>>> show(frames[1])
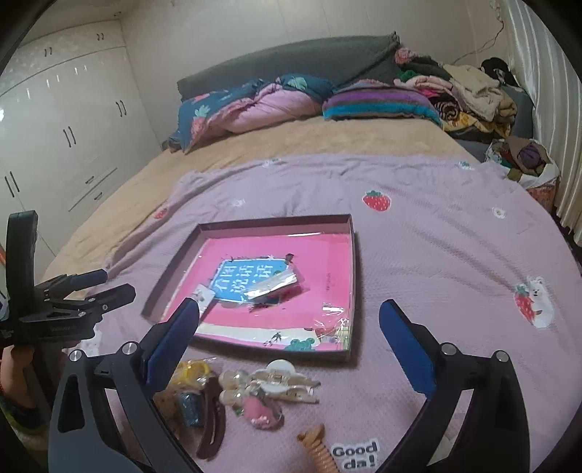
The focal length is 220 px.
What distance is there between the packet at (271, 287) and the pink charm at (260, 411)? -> approx. 160 mm
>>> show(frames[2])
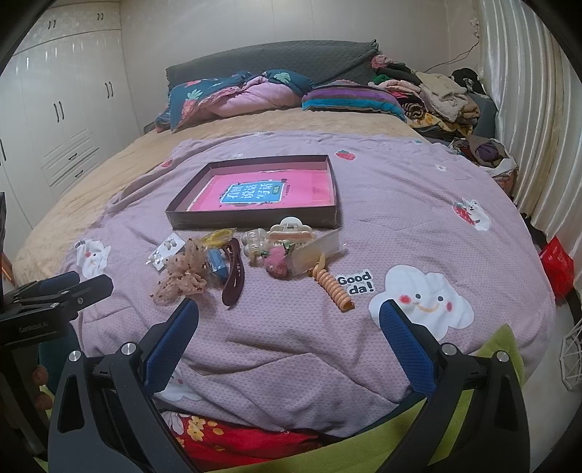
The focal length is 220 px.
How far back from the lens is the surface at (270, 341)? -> approx. 219 mm
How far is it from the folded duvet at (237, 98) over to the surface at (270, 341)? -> approx. 1428 mm
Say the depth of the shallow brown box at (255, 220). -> approx. 350 mm
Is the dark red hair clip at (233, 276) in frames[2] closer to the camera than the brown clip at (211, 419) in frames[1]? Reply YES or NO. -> NO
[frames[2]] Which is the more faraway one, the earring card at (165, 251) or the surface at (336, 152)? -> the surface at (336, 152)
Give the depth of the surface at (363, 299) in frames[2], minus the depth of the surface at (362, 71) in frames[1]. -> -1138 mm
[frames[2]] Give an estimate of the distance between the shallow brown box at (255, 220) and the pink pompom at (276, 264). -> approx. 106 mm
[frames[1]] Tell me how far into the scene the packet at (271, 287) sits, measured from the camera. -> approx. 290 mm
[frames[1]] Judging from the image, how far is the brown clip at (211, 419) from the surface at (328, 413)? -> approx. 123 mm
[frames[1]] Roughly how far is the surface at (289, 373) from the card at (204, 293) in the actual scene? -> approx. 185 mm
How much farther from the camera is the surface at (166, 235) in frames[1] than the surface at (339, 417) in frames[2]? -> 283 mm
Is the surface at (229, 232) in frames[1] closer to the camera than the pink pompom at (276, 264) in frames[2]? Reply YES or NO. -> NO
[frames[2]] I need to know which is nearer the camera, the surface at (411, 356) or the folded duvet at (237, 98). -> the surface at (411, 356)
